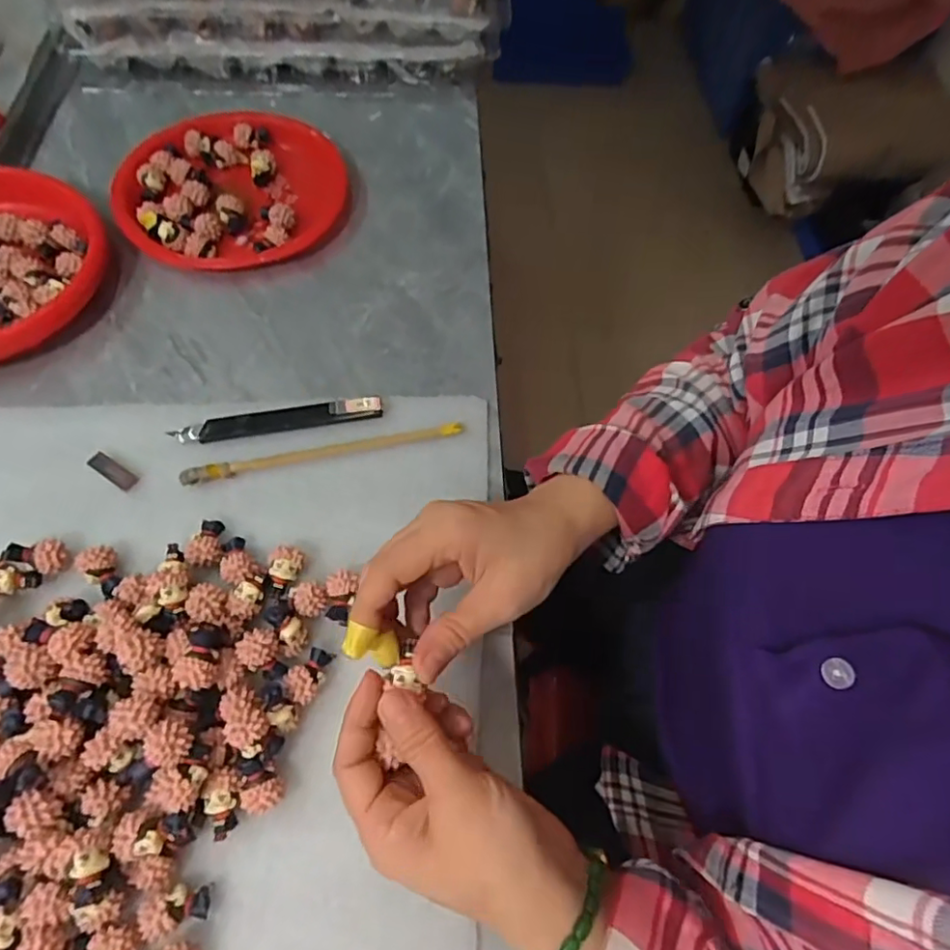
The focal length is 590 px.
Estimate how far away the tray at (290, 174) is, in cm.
48.3
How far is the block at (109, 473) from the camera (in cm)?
37.6
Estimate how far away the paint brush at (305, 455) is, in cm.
38.5
